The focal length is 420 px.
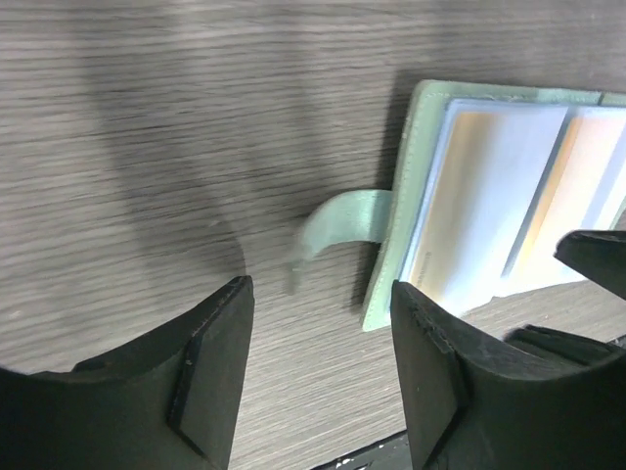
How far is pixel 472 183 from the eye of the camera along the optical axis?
0.159 m

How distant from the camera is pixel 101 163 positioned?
118mm

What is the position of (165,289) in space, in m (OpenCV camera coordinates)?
(-0.050, 0.018, 0.145)

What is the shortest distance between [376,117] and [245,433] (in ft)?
0.505

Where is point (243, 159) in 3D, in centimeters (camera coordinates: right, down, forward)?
(-2.2, -2.4, 13.3)

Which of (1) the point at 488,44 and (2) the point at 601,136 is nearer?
(1) the point at 488,44

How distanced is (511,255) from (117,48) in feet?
0.570

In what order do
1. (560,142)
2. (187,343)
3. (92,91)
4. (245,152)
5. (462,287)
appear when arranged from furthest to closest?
(462,287) → (560,142) → (245,152) → (92,91) → (187,343)

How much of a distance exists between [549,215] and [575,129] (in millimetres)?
40

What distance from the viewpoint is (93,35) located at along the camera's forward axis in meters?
0.104

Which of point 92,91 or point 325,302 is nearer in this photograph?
point 92,91

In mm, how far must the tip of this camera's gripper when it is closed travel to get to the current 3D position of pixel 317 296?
26

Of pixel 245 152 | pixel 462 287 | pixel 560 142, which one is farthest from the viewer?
pixel 462 287

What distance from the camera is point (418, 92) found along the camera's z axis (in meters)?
0.137

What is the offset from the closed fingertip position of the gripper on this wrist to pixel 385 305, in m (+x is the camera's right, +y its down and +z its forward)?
(0.028, 0.010, 0.026)

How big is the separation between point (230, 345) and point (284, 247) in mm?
49

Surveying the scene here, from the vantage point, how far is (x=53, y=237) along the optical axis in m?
0.123

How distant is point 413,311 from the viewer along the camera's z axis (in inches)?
4.36

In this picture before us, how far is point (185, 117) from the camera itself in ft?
0.397

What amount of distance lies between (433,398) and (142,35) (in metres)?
0.111

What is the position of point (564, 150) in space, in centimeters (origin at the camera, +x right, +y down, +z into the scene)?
(10.6, -3.6, 17.2)

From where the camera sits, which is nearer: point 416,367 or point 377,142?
point 416,367

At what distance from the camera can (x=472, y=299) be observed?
19.7cm

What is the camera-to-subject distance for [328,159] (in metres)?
0.145

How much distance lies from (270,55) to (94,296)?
9.3 cm

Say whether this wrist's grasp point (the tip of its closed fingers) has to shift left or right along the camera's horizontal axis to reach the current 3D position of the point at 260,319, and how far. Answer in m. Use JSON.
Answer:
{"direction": "left", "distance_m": 0.023}

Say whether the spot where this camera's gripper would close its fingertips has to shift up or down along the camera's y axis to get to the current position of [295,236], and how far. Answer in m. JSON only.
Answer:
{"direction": "up", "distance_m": 0.018}
